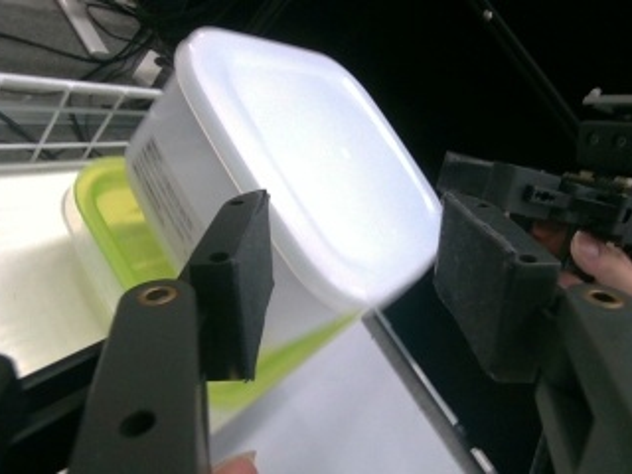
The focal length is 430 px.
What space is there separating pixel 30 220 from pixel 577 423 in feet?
0.705

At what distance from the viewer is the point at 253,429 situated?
43.6 cm

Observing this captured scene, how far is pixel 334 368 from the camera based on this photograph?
560mm

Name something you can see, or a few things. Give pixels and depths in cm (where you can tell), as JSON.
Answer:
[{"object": "green lid", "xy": [121, 212], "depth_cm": 18.1}, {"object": "container", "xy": [305, 157]}]

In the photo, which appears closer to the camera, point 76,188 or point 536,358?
point 536,358

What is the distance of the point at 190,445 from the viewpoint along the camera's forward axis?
4.8cm

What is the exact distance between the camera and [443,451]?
2.029 ft

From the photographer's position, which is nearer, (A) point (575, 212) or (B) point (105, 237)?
(B) point (105, 237)

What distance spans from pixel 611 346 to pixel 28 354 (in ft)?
0.616

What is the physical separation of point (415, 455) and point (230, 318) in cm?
58.7

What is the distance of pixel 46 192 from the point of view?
0.206 m

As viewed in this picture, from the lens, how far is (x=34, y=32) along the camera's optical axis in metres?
1.417

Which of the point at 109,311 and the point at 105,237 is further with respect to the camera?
the point at 109,311

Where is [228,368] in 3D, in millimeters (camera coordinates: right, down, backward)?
(-17, 26, -84)

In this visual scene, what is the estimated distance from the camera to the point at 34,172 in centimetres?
20.8

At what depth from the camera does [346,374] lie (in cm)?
56.9

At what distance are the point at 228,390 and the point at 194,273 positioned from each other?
0.093 m

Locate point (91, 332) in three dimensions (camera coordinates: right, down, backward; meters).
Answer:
(-0.096, 0.041, -0.185)
